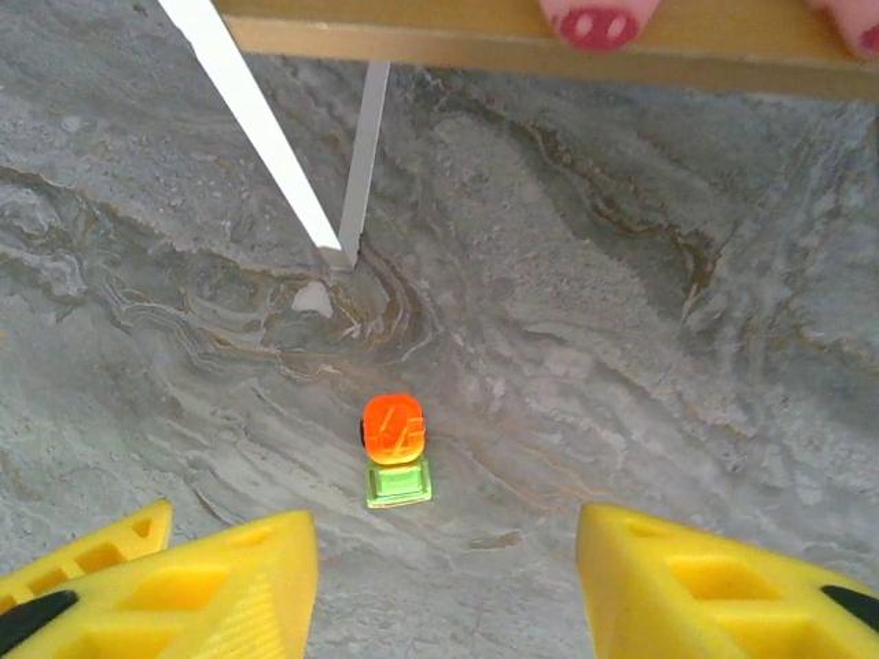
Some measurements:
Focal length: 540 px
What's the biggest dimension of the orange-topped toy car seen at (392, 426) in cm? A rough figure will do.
5 centimetres.

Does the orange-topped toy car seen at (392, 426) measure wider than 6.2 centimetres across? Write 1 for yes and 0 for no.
0

